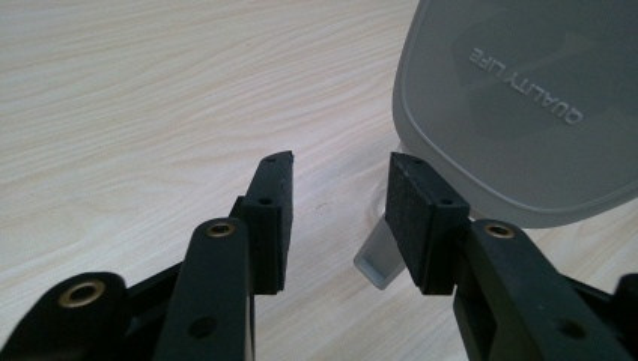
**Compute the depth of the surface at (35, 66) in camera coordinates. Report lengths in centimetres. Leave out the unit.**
25.9

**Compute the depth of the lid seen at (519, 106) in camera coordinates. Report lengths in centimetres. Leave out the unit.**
8.9

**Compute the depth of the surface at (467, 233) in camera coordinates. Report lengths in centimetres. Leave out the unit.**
7.8

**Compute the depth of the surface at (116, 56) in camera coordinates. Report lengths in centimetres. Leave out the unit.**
27.9

